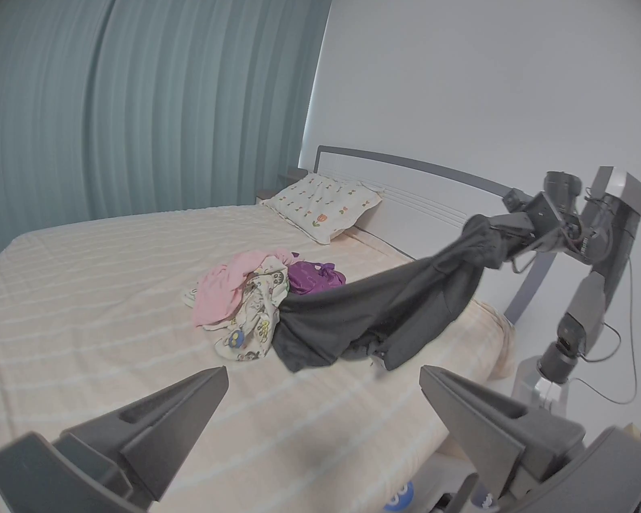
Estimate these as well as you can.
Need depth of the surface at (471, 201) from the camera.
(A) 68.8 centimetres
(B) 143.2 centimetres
A
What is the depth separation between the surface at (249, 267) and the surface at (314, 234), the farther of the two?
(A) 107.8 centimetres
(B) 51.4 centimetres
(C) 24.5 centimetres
B
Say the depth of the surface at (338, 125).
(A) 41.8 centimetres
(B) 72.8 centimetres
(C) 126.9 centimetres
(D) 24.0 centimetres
C
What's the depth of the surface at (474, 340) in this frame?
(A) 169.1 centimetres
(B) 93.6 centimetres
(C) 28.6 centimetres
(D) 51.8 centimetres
D
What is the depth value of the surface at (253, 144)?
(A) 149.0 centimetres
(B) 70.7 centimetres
A
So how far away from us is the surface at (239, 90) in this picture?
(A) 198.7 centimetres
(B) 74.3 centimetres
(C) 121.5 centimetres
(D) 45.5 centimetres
C
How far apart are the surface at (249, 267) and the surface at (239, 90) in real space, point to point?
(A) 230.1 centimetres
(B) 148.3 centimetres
B
